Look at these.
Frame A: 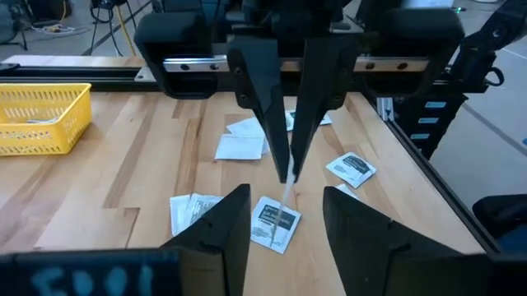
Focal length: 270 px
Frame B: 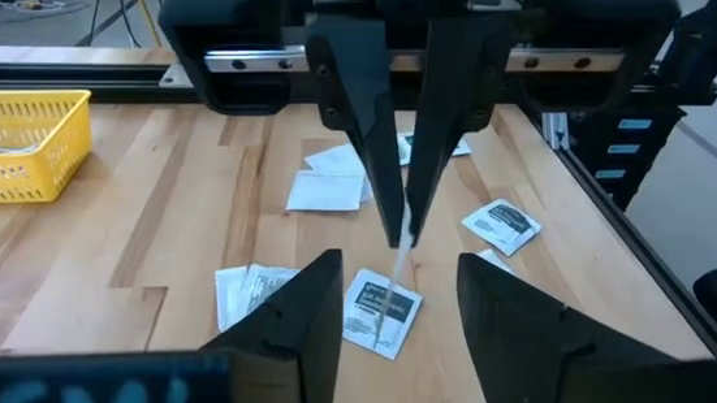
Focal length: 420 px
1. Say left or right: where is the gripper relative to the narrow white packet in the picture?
left
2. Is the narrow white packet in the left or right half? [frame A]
right
